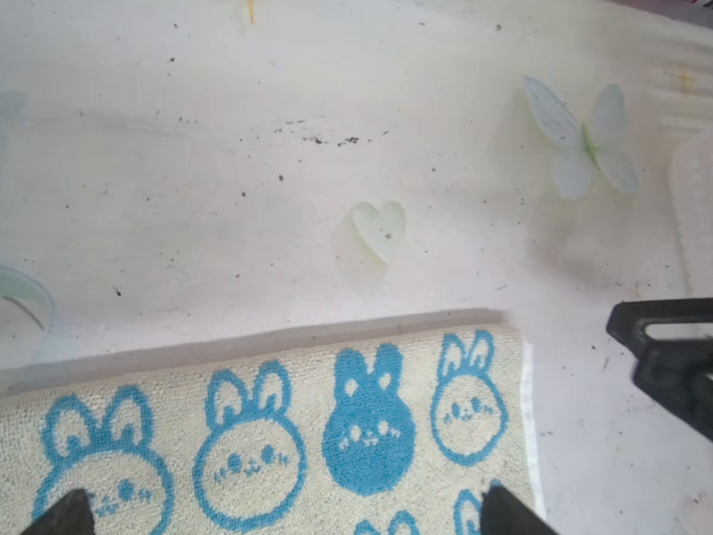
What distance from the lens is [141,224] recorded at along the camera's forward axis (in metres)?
0.163

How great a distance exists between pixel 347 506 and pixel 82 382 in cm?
13.2

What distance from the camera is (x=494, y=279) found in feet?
0.841

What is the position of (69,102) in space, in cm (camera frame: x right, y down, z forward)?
(-12.5, -6.8, 15.7)

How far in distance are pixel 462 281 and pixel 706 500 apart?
0.241 m

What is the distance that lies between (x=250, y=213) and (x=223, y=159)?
0.027 meters

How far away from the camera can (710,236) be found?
12.85 inches

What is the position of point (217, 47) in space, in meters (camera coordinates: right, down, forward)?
(-0.070, -0.103, 0.194)

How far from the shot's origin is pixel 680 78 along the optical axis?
0.391 m

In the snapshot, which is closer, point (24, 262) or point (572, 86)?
point (24, 262)

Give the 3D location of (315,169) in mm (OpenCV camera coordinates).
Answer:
(-23, -48, 210)

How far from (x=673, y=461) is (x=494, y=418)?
0.157 metres

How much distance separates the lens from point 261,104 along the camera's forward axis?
0.201 m

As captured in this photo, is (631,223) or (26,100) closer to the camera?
(26,100)

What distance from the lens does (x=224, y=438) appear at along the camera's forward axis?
165mm

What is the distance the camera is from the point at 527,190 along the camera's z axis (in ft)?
0.927

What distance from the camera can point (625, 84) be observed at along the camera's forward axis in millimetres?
353

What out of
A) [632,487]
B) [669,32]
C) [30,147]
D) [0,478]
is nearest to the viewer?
[0,478]

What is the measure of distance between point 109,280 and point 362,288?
0.122m

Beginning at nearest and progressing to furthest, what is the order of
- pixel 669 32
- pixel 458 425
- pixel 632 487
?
pixel 458 425 → pixel 632 487 → pixel 669 32

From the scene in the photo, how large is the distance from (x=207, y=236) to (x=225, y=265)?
1.5cm

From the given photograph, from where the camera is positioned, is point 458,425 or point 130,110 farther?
point 458,425

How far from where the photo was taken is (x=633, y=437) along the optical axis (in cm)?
29.2
